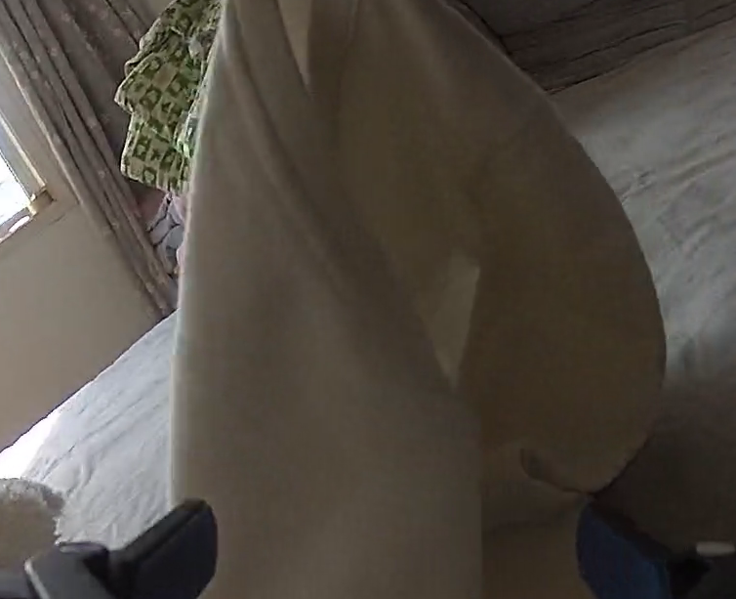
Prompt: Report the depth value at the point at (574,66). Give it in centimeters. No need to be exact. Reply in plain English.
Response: The estimated depth of the point at (574,66) from the camera is 110 cm.

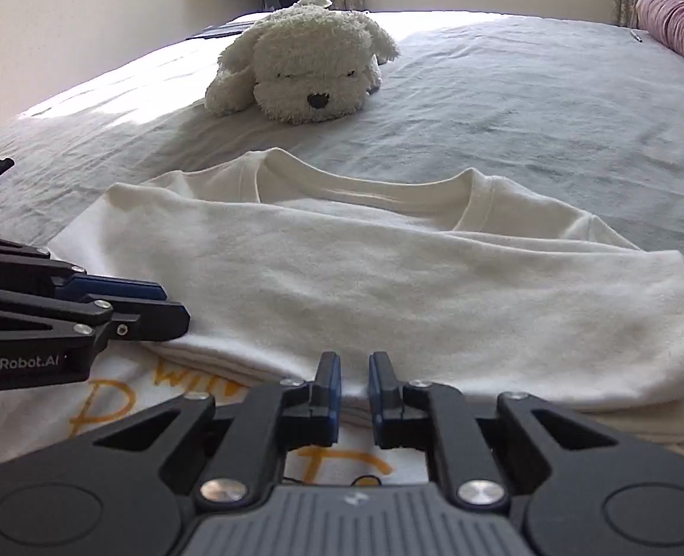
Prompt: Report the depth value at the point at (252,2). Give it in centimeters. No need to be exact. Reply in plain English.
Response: The estimated depth of the point at (252,2) from the camera is 227 cm.

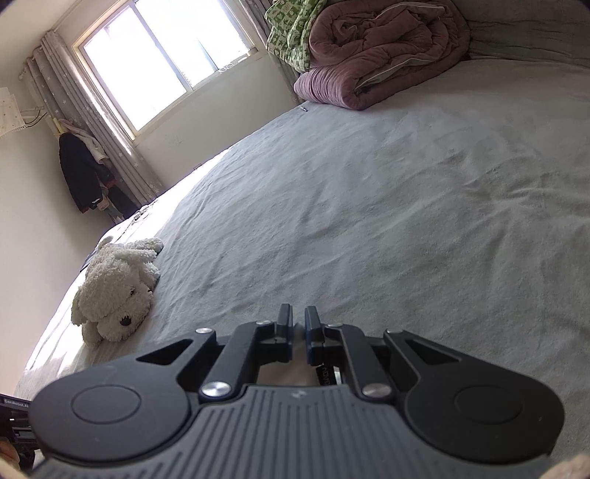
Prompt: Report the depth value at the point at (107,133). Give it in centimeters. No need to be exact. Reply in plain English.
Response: The estimated depth of the point at (107,133) from the camera is 186 cm.

